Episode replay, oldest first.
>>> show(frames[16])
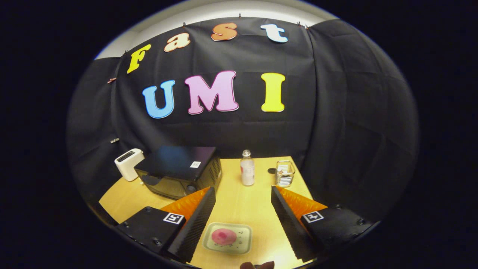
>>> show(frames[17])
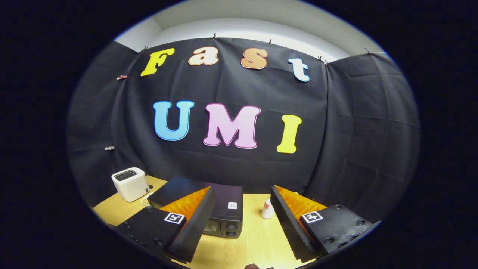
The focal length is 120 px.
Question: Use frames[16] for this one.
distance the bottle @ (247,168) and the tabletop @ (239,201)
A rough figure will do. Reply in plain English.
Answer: About 16 centimeters.

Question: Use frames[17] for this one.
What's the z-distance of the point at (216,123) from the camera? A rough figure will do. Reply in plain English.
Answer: That's 80 centimeters.

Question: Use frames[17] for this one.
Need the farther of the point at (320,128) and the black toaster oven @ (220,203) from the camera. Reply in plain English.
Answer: The point at (320,128) lies farther out.

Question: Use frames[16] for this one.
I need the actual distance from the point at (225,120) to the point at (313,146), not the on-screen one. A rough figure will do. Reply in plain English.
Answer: Estimated: 73 centimeters.

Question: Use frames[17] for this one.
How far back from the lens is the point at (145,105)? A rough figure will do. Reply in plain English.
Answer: Roughly 72 centimeters from the viewpoint.

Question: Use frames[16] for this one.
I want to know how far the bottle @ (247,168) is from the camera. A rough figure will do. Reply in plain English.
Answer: Depth: 48 centimeters.

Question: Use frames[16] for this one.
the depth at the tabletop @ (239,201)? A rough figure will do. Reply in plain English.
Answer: It's about 43 centimeters away.

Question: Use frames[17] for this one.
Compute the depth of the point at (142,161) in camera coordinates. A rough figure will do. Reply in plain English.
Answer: I'd estimate 76 centimeters.

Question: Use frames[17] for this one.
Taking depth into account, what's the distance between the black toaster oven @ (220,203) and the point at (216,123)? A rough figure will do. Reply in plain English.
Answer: About 59 centimeters apart.

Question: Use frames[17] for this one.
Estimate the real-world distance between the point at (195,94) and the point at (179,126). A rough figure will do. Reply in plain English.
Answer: Close to 29 centimeters.

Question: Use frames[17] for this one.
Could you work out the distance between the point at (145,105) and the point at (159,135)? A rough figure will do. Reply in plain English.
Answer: It comes to 34 centimeters.

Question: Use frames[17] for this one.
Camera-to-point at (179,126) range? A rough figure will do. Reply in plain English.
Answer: Somewhere near 79 centimeters.

